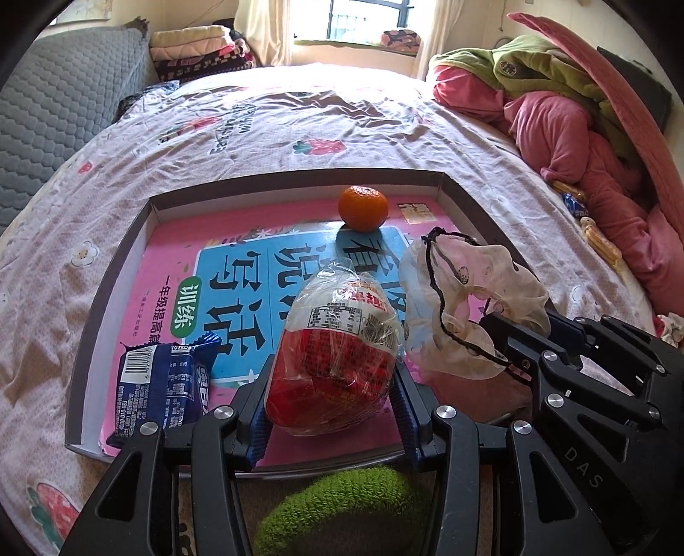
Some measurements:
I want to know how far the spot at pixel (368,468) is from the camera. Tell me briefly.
The camera is 3.2 in from the spot at pixel (368,468).
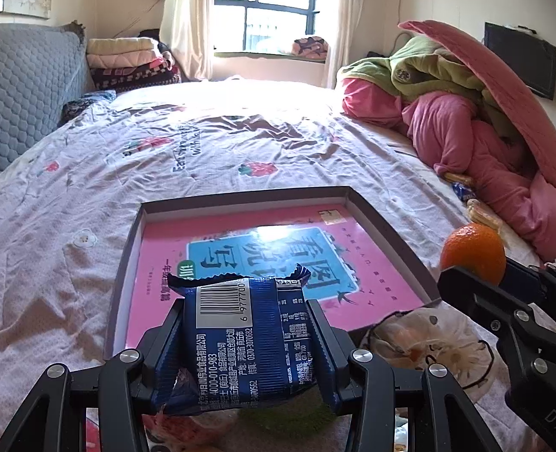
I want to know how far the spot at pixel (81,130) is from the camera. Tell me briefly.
The camera is 23.0 in from the spot at pixel (81,130).
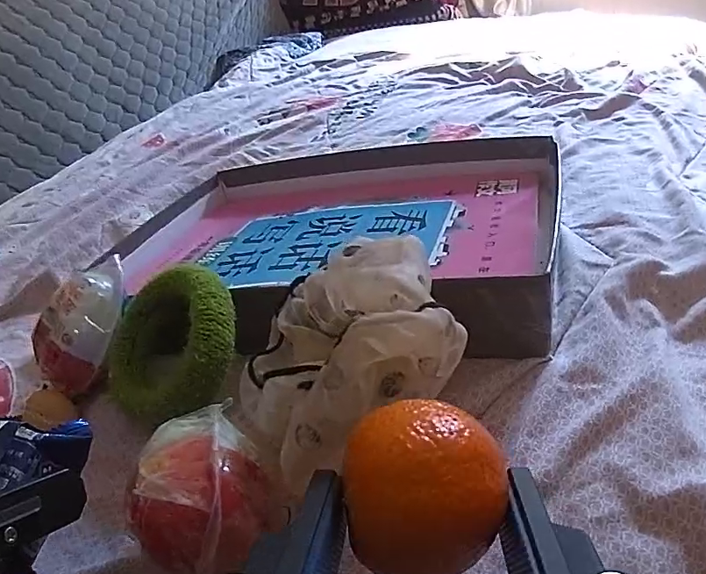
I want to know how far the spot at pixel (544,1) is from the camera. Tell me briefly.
The camera is 96.0 in from the spot at pixel (544,1).
